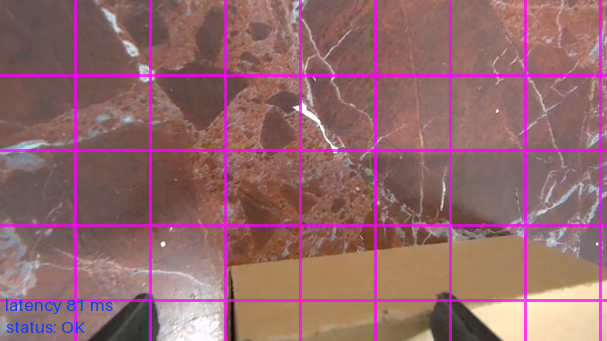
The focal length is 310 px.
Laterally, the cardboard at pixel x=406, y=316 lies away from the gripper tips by 0.035 meters right.
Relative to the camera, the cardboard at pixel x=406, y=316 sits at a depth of 0.097 meters.
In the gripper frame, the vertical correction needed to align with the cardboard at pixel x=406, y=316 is 0.003 meters down.
